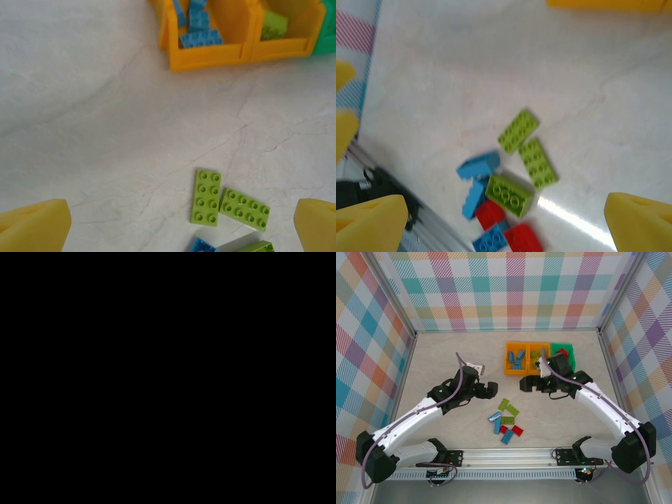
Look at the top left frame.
How much more forward travel do the fingers need to be level with the lime brick at (274, 24)? In centimetres, please.
=> 32.4cm.
does the gripper need to shift right to line up with the lime brick at (274, 24)
Reply YES or NO.
=> YES.
